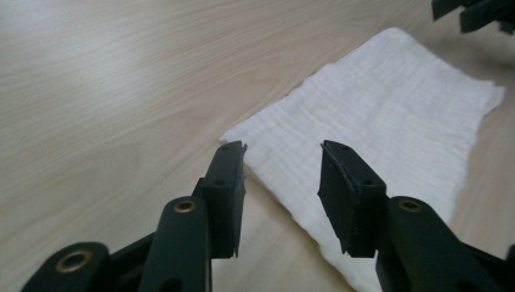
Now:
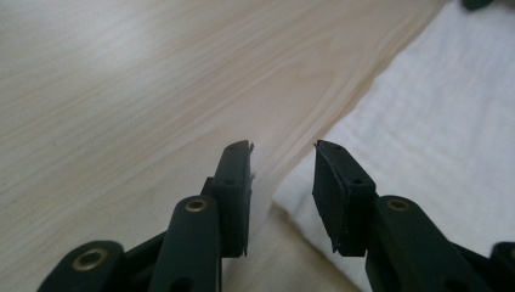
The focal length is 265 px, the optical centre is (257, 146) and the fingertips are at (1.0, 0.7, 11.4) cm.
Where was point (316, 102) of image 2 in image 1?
[262, 97]
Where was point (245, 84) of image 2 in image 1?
[212, 83]
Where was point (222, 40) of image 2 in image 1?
[198, 53]
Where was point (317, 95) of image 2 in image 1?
[263, 92]
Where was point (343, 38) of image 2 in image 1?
[287, 55]
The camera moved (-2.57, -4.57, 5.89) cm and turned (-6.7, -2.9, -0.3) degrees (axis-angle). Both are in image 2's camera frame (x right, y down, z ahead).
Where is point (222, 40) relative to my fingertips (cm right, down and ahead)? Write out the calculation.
Same point in image 1: (198, 53)
Lens distortion: small
Without the rotation = (198, 53) rotated by (6.7, 2.9, 0.3) degrees = (210, 17)
Parallax in y = 17 - 40 = -23 px
Pixels from centre = 17 - 146 = -129 px
Depth = (focal length * move down - pixels from centre * move ahead) / parallax = (265 * (-4.57) - (-129) * 5.89) / (-23) = (-1211.05 - (-759.81)) / (-23) = -451.24 / (-23) = 19.6 cm
Right of the camera = (x - centre x) * depth / focal length = (222 - 257) * 19.6 / 265 = -2.6 cm
Down from the camera = (y - centre y) * depth / focal length = (40 - 146) * 19.6 / 265 = -7.8 cm
Offset = (right, down, depth) - fingertips = (-2.6, -7.8, 19.6) - (1.0, 0.7, 11.4) = (-3.6, -8.5, 8.2) cm
If I closed now, would that point be between the fingertips? no
